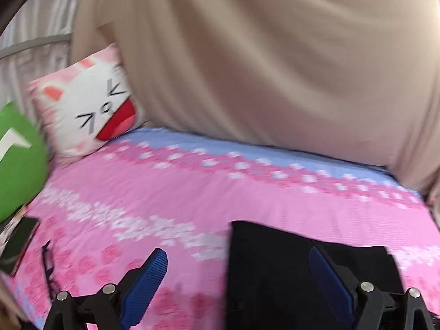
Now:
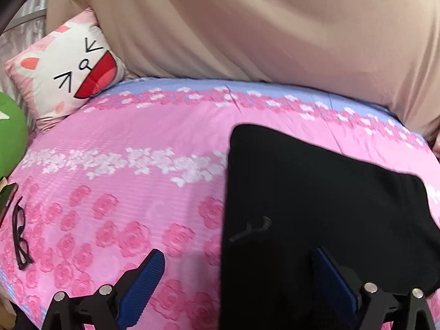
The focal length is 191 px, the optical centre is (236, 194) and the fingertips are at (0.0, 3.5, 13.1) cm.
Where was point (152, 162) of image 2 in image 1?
[176, 236]
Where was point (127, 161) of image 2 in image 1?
[153, 230]
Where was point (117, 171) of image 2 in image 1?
[145, 238]
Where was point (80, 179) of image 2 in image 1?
[109, 238]
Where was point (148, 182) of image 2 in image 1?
[172, 253]
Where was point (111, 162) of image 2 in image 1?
[138, 227]
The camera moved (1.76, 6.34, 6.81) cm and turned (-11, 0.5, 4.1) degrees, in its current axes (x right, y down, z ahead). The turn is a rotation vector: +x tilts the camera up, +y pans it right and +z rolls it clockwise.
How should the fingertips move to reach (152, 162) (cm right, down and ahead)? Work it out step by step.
Same point in image 1: (176, 236)
Lens distortion: too large to triangulate
Estimated depth: about 25.8 cm
Right of the camera: about -12.3 cm
Down from the camera: about -4.6 cm
Offset = (right, down, depth) - fingertips = (-12.3, -4.6, 25.8) - (0.0, 3.5, 13.1) = (-12.3, -8.1, 12.7) cm
Between the fingers? no
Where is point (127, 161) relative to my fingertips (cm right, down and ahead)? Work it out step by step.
Same point in image 1: (153, 230)
Lens distortion: too large to triangulate
Estimated depth: about 25.8 cm
Right of the camera: about -16.9 cm
Down from the camera: about -5.2 cm
Offset = (right, down, depth) - fingertips = (-16.9, -5.2, 25.8) - (0.0, 3.5, 13.1) = (-16.9, -8.7, 12.7) cm
Between the fingers? no
